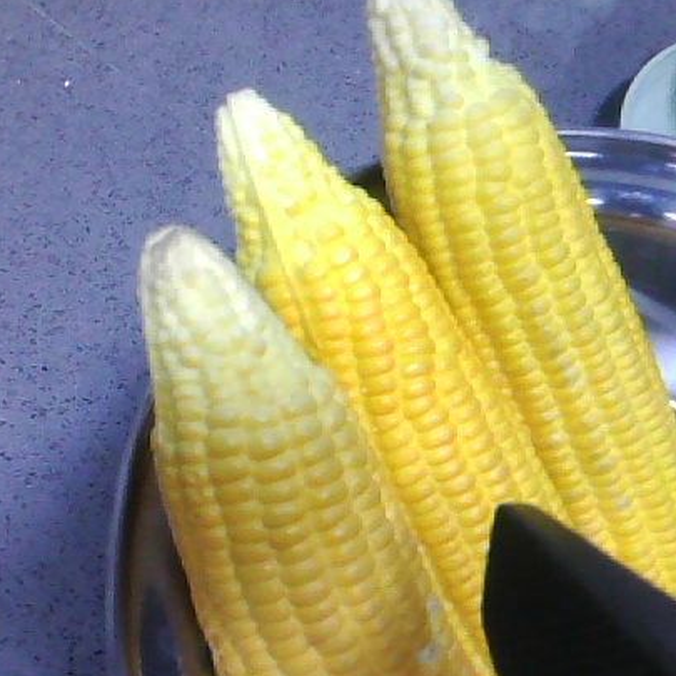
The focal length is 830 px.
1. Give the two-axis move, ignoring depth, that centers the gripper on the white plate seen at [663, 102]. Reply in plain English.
In the plane perpendicular to the gripper's axis, the tool must move to align with the white plate seen at [663, 102] by 22.3 centimeters to the right and 3.9 centimeters up.
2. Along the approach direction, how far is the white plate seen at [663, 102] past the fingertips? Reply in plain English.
Moving straight along its axis, the tool tip reaches the level of the white plate seen at [663, 102] after 32.9 centimeters.
